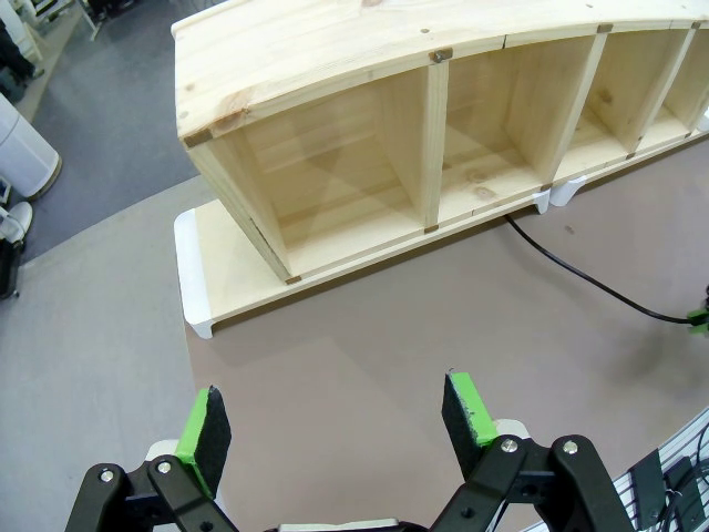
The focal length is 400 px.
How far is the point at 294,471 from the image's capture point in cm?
47.3

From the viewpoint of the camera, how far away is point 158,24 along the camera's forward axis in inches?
77.16

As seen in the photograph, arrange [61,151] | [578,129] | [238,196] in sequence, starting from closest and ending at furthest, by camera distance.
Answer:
[238,196] < [578,129] < [61,151]

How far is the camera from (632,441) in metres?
0.416

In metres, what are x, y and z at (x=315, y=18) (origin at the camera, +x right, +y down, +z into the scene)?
(-0.036, -0.236, 0.321)

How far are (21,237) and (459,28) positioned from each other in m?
1.805

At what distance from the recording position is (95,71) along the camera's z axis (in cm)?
184.4

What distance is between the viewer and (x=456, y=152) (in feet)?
1.811

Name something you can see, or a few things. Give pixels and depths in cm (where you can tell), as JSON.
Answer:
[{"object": "cable", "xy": [576, 272]}, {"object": "bench", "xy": [366, 334], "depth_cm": 53.6}, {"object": "shelf", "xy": [334, 67], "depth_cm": 28.5}]

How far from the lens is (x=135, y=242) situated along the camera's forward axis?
46.03 inches

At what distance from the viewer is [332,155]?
58.2 centimetres

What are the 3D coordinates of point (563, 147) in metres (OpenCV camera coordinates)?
(0.264, -0.157, 0.444)

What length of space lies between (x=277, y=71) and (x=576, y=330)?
19.09 inches

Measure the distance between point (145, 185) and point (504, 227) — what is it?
4.139ft

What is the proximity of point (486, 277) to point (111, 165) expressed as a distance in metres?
1.531

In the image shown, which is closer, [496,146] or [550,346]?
[550,346]

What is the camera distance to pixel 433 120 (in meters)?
0.355

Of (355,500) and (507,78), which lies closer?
(355,500)
